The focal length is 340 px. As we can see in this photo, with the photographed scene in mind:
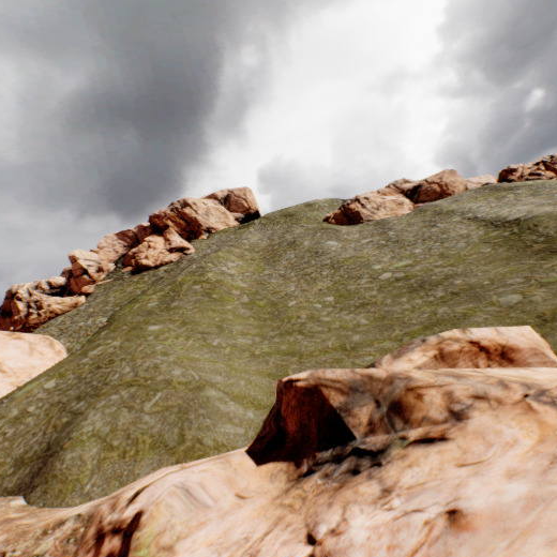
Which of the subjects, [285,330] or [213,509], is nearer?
[213,509]

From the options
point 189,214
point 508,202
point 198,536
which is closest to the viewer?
point 198,536

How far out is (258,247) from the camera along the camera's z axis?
195ft

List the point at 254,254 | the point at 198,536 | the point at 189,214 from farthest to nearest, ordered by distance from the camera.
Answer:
1. the point at 189,214
2. the point at 254,254
3. the point at 198,536

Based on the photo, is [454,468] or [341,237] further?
[341,237]

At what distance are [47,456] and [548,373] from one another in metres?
19.3

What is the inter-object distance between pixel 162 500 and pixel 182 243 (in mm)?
65626

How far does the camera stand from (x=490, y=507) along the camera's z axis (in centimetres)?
449

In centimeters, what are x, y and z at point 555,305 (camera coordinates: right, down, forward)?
(1340, 131, 1569)

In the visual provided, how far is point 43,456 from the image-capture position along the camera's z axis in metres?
15.5

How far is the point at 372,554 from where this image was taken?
536 cm

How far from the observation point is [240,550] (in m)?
7.62

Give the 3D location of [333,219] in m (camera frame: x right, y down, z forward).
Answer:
(10.63, -11.40, 64.15)

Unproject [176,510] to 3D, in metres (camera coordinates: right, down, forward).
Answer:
(-2.51, 5.75, 9.00)

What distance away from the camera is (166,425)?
49.2 feet

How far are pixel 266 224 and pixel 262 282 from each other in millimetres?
38367

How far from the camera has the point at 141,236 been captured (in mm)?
78758

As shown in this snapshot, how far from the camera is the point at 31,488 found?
13639 mm

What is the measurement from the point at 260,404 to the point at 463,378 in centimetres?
965

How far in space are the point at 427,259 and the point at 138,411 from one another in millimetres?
26055

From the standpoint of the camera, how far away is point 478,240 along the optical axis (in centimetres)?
2981

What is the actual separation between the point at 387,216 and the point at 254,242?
24152 millimetres

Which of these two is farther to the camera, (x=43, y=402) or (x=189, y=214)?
(x=189, y=214)
